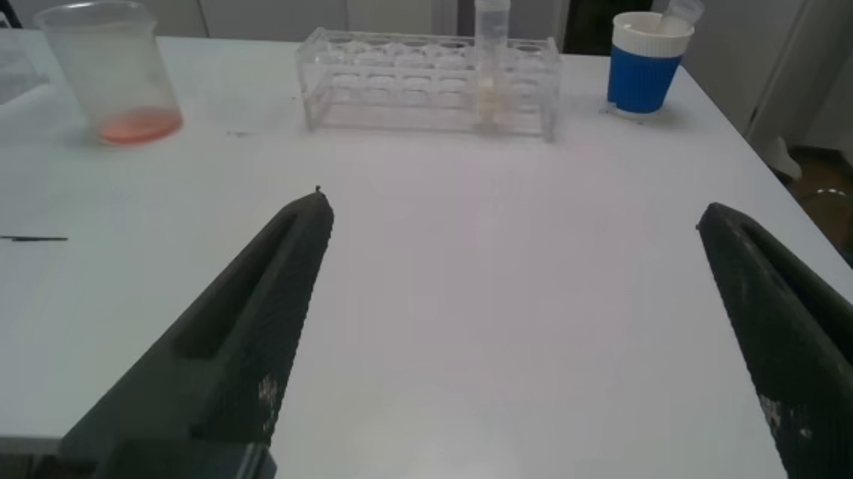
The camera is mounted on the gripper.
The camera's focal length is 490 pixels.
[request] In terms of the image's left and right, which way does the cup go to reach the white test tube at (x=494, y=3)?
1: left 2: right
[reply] 1
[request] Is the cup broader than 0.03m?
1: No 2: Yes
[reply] 2
